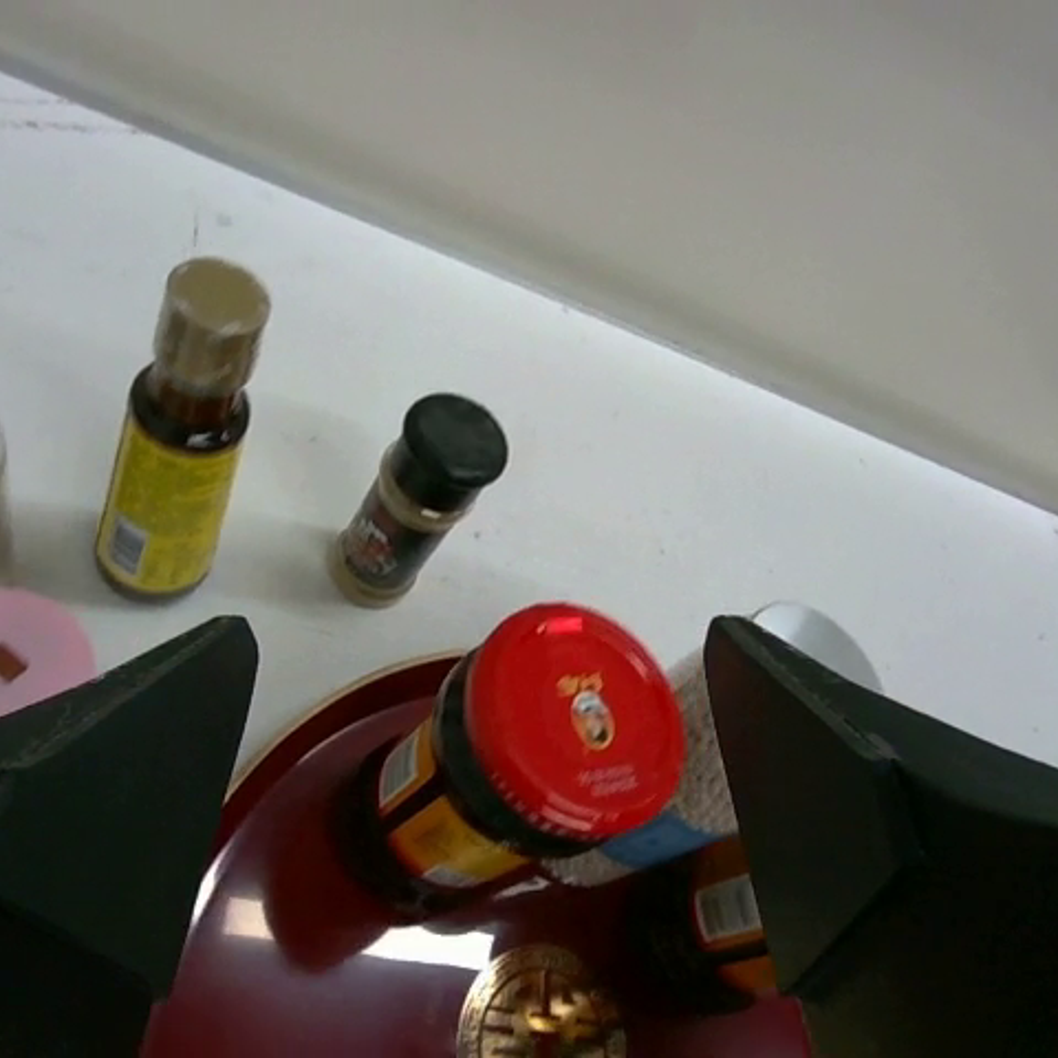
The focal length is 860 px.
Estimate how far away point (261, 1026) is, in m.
0.279
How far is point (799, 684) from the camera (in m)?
0.105
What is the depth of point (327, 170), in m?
0.536
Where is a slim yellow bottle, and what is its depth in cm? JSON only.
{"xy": [179, 441], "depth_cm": 26.0}
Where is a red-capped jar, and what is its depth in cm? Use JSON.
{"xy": [560, 728], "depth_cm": 22.7}
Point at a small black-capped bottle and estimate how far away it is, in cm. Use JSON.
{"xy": [415, 497], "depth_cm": 31.8}
